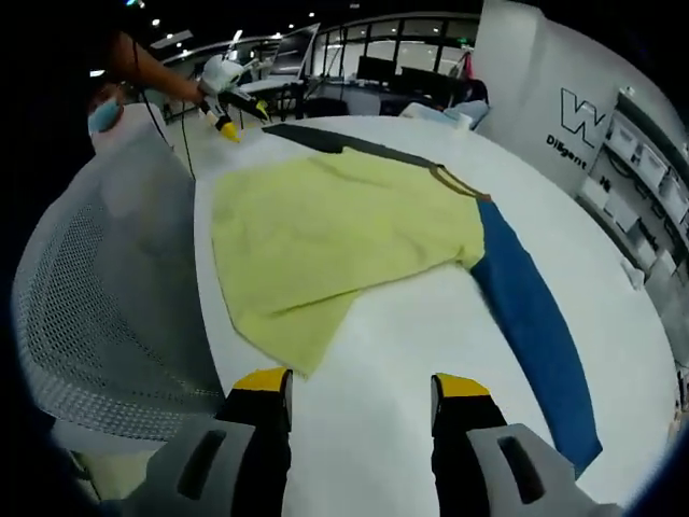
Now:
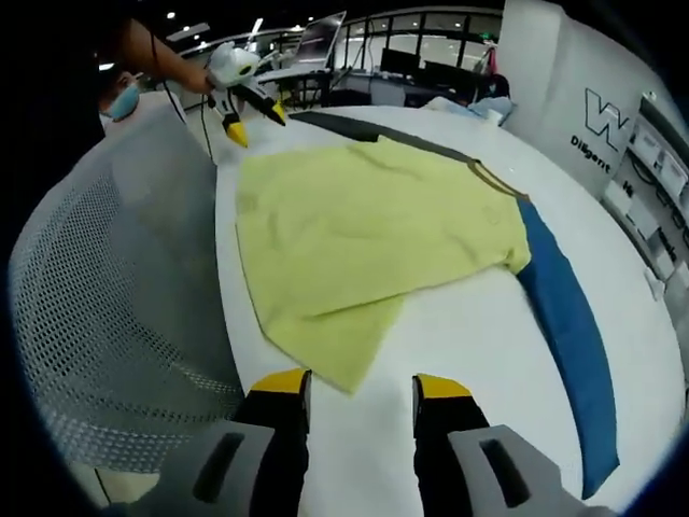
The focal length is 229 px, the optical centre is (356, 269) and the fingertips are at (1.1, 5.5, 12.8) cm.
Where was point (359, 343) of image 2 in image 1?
[316, 333]
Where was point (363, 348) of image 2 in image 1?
[320, 338]
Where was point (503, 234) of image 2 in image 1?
[460, 233]
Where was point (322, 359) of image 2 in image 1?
[285, 348]
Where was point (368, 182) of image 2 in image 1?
[329, 192]
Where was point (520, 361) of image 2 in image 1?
[474, 351]
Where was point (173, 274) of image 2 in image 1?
[156, 276]
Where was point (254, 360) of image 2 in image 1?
[228, 352]
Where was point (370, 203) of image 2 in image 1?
[330, 210]
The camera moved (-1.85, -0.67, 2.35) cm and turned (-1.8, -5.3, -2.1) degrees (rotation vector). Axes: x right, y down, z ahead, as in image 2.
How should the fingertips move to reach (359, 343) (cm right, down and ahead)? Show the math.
Same point in image 1: (316, 333)
Lens distortion: too large to triangulate
Depth: about 14.7 cm
Right of the camera: about 0.1 cm
Down from the camera: about 4.9 cm
Offset = (right, down, depth) - fingertips = (0.1, 4.9, 14.7) - (1.1, 5.5, 12.8) = (-1.0, -0.6, 1.9) cm
Between the fingers? no
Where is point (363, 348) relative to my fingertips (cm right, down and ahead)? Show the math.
Same point in image 1: (320, 338)
Lens distortion: too large to triangulate
Depth: about 14.5 cm
Right of the camera: about 0.4 cm
Down from the camera: about 5.3 cm
Offset = (right, down, depth) - fingertips = (0.4, 5.3, 14.5) - (1.1, 5.5, 12.8) = (-0.7, -0.2, 1.7) cm
Between the fingers? no
